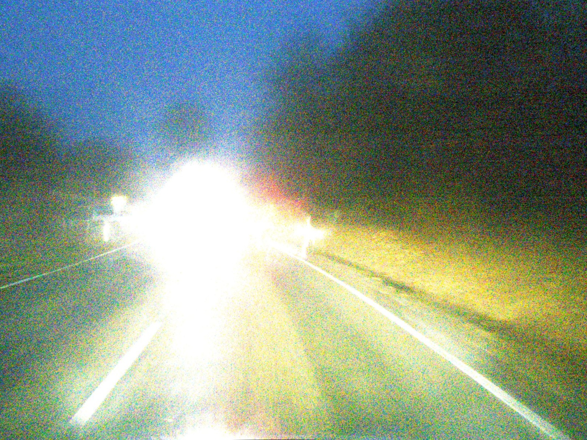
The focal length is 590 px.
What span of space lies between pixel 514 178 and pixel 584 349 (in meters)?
9.54

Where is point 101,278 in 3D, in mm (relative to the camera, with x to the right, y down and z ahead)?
(-4497, 1306, 13760)

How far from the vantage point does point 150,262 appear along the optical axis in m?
18.5

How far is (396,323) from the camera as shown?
8873 mm

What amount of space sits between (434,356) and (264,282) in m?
6.93

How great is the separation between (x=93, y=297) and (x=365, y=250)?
11.9 meters

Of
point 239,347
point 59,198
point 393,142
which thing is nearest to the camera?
point 239,347

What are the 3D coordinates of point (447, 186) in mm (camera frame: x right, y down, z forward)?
(5284, -1104, 20407)

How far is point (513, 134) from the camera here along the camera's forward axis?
700 inches

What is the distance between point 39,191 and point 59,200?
16016mm

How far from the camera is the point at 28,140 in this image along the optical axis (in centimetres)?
3101

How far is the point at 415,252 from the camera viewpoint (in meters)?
16.8

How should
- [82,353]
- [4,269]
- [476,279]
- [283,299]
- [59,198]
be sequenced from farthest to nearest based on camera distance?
1. [59,198]
2. [4,269]
3. [476,279]
4. [283,299]
5. [82,353]

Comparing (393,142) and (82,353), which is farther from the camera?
(393,142)

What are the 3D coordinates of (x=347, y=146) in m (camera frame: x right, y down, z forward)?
(3.21, -4.17, 35.29)

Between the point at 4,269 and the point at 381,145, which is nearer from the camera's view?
the point at 4,269

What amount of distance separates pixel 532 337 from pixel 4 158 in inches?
1120

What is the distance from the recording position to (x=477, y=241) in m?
14.2

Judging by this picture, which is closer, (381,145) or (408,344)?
(408,344)

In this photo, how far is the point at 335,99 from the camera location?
116ft

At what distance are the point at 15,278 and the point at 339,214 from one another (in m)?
23.7

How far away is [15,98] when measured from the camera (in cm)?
3354

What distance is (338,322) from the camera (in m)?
8.79
